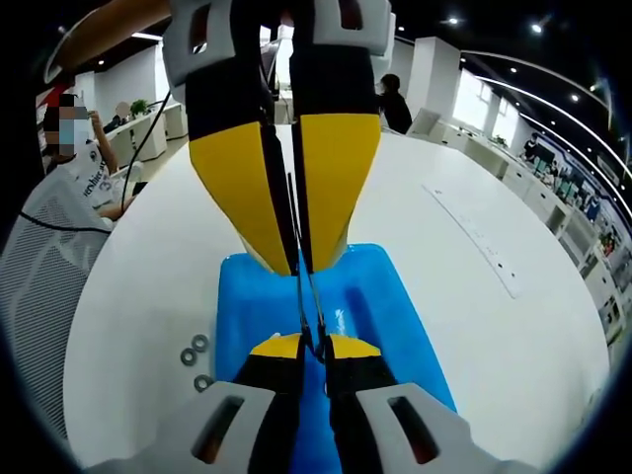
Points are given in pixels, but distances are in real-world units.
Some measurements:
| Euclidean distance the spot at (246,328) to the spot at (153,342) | 9.1 centimeters |
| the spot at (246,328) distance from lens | 14.5 centimeters |
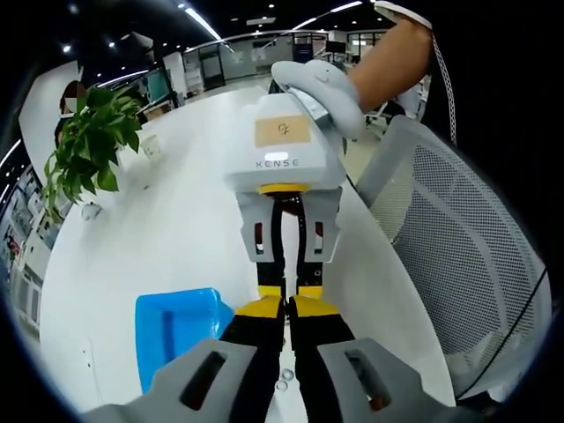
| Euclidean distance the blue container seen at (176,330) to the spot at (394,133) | 42.5 centimeters |
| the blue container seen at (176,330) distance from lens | 17.6 centimeters |
